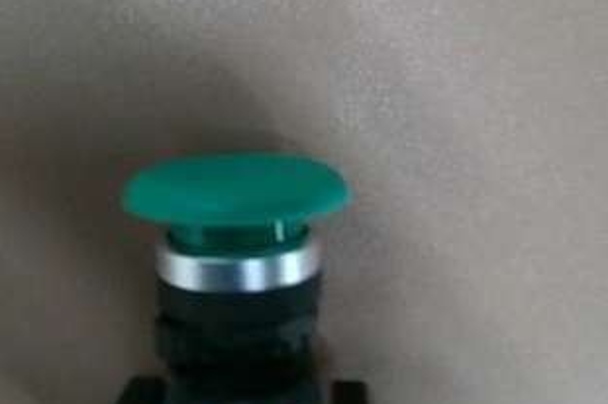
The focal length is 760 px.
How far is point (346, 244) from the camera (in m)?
0.15
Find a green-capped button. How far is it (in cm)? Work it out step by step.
Pixel: (246, 202)
Edges: (124, 204), (342, 204)
Span in pixels = 342 - 124 = 218 px
Physical span ≈ 3.7 cm
Depth = focal length · physical span / span in pixels = 760 · 3.7 / 218 = 12.9 cm
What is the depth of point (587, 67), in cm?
15.5
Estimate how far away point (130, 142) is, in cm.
14.6
